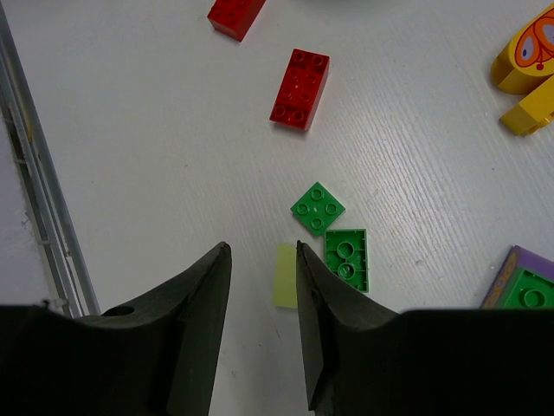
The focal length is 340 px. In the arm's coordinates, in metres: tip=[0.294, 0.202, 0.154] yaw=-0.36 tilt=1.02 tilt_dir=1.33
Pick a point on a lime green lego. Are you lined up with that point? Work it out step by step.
Lime green lego: at (286, 270)
Spot straight below the gripper: (302, 252)
Gap right in the image ≈ -0.009 m
Gap up in the image ≈ -0.014 m
Image right, in the arm's axes = (cos(yaw), sin(yaw)) = (cos(-0.36), sin(-0.36)) = (0.936, -0.352)
Image up, in the arm's axes = (-sin(yaw), cos(yaw)) = (0.352, 0.936)
Move = gap right * image right + gap up * image up = -0.009 * (0.936, -0.352) + (-0.014) * (0.352, 0.936) = (-0.013, -0.010) m
New position = tip + move = (0.294, 0.202) + (-0.013, -0.010) = (0.281, 0.192) m
Length of the move = sqrt((-0.013)^2 + (-0.010)^2) = 0.016 m
Lined up (within 0.02 m)? 0.016 < 0.02, so yes
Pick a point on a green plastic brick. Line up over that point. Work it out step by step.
Green plastic brick: at (316, 210)
Spot straight below the gripper: (302, 252)
Gap right in the image ≈ 0.013 m
Gap up in the image ≈ 0.033 m
Image right, in the arm's axes = (cos(yaw), sin(yaw)) = (cos(-0.36), sin(-0.36)) = (0.936, -0.352)
Image up, in the arm's axes = (-sin(yaw), cos(yaw)) = (0.352, 0.936)
Move = gap right * image right + gap up * image up = 0.013 * (0.936, -0.352) + 0.033 * (0.352, 0.936) = (0.024, 0.026) m
New position = tip + move = (0.294, 0.202) + (0.024, 0.026) = (0.318, 0.228) m
Length of the move = sqrt(0.024^2 + 0.026^2) = 0.035 m
Lined up already (within 0.02 m)? 0.035 >= 0.02, so no
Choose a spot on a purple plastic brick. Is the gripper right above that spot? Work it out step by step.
Purple plastic brick: at (520, 257)
Spot straight below the gripper: (302, 252)
Gap right in the image ≈ 0.157 m
Gap up in the image ≈ -0.003 m
Image right, in the arm's axes = (cos(yaw), sin(yaw)) = (cos(-0.36), sin(-0.36)) = (0.936, -0.352)
Image up, in the arm's axes = (-sin(yaw), cos(yaw)) = (0.352, 0.936)
Move = gap right * image right + gap up * image up = 0.157 * (0.936, -0.352) + (-0.003) * (0.352, 0.936) = (0.146, -0.058) m
New position = tip + move = (0.294, 0.202) + (0.146, -0.058) = (0.440, 0.144) m
Length of the move = sqrt(0.146^2 + (-0.058)^2) = 0.157 m
Lined up (within 0.02 m)? 0.157 >= 0.02, so no
